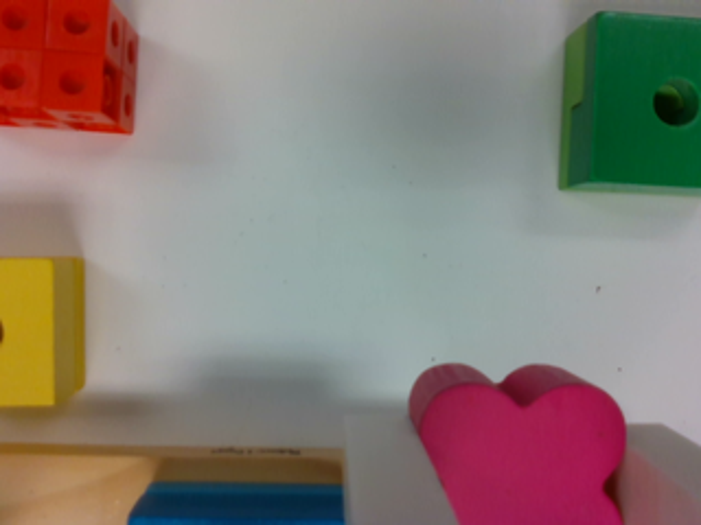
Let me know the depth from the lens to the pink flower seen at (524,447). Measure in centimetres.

12.8 cm

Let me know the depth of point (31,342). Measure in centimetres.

22.5 cm

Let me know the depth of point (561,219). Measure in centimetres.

26.6 cm

